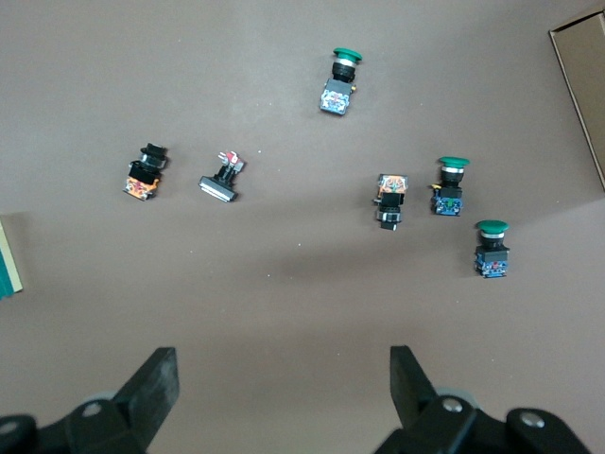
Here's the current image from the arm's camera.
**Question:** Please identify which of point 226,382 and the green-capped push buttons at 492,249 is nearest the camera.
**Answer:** The closer one is the green-capped push buttons at 492,249.

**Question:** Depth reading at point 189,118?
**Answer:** It's roughly 50.9 cm from the lens.

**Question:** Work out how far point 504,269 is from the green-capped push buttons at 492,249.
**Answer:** About 3.4 cm apart.

